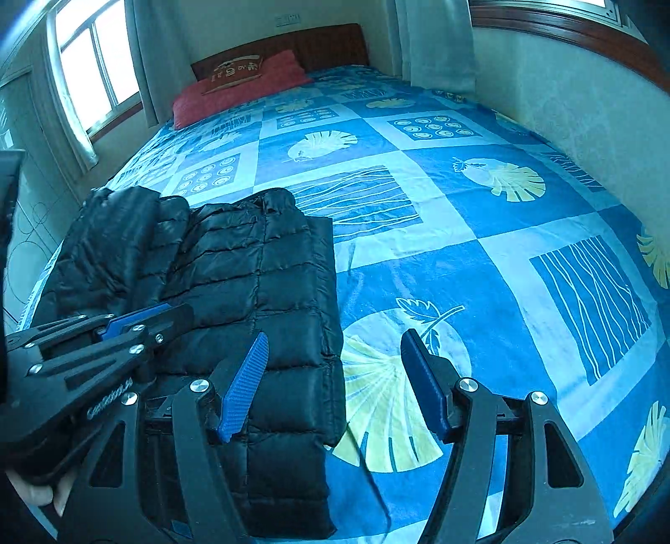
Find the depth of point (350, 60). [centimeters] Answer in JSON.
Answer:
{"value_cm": 129.4}
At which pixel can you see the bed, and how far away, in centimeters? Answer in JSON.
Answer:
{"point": [482, 260], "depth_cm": 21.9}
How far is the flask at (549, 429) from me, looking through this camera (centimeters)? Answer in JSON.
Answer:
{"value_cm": null}
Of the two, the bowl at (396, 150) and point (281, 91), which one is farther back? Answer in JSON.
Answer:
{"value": null}
